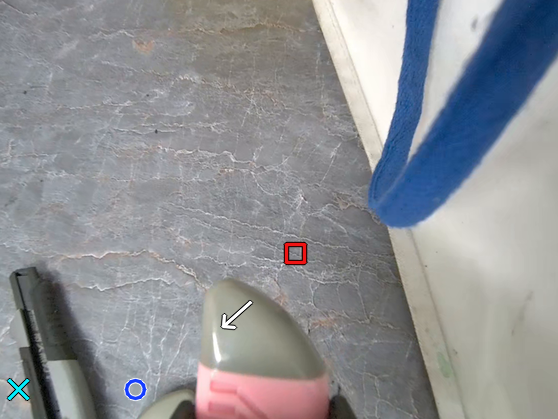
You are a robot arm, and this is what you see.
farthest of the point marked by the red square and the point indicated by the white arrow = point marked by the red square
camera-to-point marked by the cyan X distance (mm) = 209
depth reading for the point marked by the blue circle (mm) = 203
